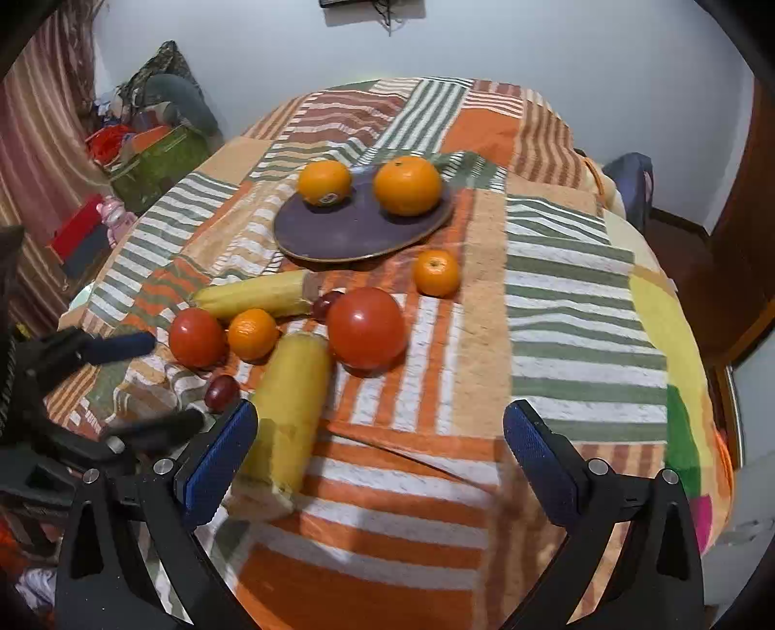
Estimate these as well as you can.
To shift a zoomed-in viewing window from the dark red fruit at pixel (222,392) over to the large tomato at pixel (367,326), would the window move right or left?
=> right
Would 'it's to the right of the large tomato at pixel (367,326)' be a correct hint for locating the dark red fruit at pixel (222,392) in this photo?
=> no
